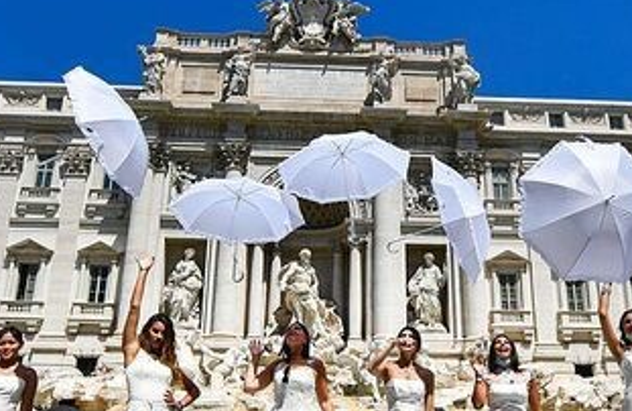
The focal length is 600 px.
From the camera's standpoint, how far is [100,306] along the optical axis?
25928 mm

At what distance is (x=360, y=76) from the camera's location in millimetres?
28962

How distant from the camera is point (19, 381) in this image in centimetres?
485

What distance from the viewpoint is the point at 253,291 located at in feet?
81.8

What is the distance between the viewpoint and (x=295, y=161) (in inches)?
301

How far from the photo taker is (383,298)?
24318mm

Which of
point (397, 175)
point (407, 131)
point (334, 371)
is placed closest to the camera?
point (397, 175)

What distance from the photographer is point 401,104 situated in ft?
94.9

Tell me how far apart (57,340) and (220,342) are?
7.53 m

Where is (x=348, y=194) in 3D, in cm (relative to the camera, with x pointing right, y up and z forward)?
(42, 13, 734)

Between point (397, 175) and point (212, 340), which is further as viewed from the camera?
point (212, 340)

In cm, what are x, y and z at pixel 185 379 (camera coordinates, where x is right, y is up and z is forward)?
(-106, -143, 492)

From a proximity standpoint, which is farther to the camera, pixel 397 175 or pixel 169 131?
pixel 169 131

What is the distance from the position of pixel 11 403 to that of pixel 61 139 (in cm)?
2686

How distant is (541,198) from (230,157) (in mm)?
22725

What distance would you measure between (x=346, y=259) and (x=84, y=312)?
37.6 ft

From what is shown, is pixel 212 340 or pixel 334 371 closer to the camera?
pixel 334 371

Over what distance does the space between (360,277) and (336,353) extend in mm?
6594

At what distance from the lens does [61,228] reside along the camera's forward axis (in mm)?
27608

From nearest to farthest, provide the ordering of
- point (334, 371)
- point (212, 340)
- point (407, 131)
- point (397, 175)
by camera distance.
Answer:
1. point (397, 175)
2. point (334, 371)
3. point (212, 340)
4. point (407, 131)

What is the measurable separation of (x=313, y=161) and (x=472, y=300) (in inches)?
743

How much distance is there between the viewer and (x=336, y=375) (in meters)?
17.1

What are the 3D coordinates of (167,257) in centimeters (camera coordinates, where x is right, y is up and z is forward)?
(-642, -230, 2642)
